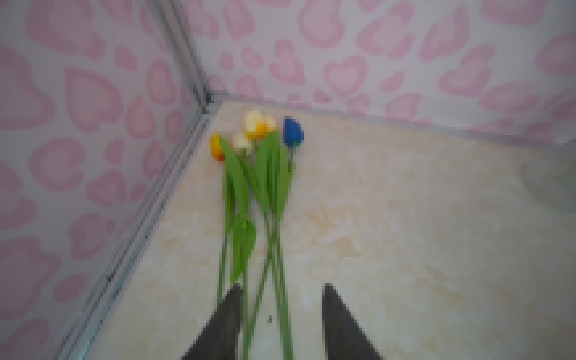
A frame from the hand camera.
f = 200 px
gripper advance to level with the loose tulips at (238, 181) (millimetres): 192
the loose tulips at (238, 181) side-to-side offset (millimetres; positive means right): -55
